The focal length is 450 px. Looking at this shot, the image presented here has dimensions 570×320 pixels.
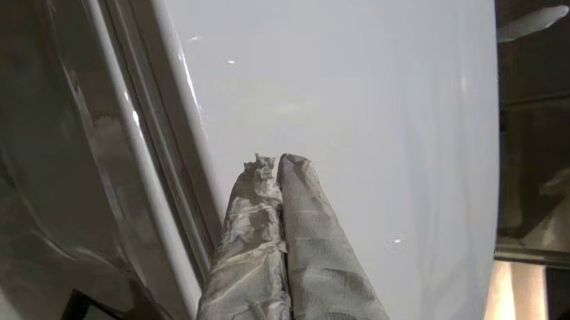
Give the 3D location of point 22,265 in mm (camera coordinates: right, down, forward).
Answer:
(-357, 143, 558)

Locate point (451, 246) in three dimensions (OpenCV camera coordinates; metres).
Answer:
(0.149, 0.079, 0.415)

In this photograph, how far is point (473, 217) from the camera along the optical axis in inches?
17.63

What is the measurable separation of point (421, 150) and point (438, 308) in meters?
0.14

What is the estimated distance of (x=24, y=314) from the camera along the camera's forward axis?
1.813ft

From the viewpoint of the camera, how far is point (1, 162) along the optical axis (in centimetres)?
55.7

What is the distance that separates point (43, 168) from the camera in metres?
0.51

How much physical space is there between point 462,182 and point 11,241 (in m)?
0.55

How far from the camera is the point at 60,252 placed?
59.9cm

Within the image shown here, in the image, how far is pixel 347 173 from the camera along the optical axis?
0.30 m

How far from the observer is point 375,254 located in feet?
1.07

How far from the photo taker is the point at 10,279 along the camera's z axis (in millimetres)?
546

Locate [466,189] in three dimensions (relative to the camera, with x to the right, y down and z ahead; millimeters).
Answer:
(168, 29, 437)

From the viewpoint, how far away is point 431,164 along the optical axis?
0.39 metres
